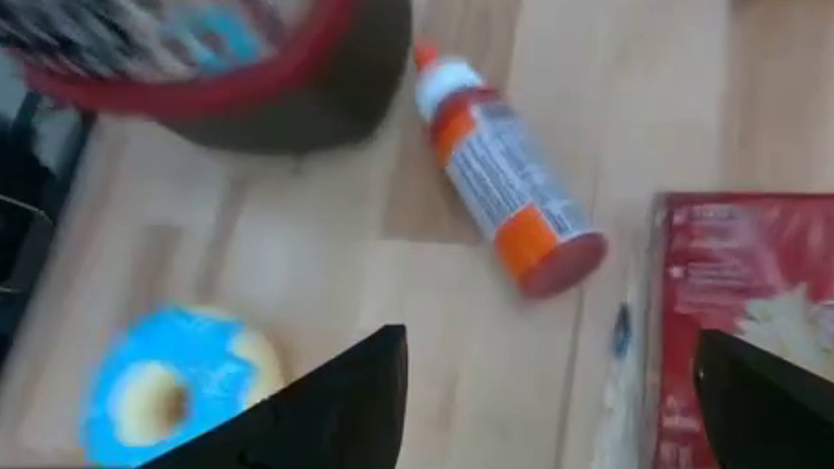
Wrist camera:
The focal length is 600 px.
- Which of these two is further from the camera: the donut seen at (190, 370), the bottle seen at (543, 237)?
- The donut
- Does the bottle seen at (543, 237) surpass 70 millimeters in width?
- No
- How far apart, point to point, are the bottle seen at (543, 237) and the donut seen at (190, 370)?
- 14.5 centimeters
